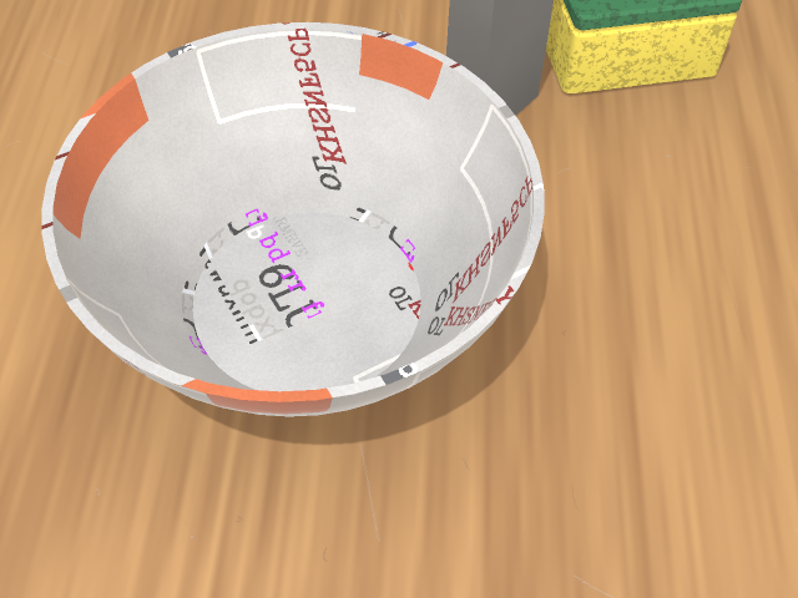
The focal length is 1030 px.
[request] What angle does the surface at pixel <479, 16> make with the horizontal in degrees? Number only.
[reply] 90
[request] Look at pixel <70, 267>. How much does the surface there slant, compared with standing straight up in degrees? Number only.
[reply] 16
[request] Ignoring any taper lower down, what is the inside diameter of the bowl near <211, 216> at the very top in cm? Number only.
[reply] 11.9
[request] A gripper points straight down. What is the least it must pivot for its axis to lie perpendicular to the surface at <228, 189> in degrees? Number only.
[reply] 55
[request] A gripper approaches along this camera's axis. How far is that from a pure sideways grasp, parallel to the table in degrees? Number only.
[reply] 54
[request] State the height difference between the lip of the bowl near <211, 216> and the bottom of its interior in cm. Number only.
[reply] 4.9
